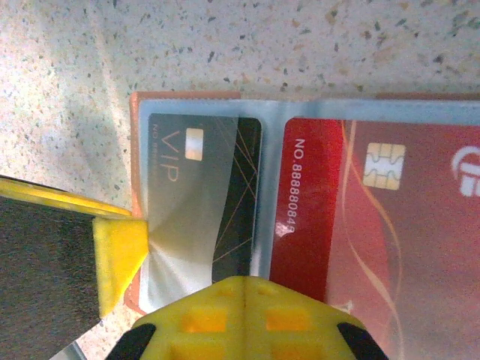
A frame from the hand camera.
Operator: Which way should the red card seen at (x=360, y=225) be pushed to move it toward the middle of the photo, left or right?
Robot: left
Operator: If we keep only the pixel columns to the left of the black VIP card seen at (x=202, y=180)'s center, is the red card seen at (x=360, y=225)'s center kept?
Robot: no
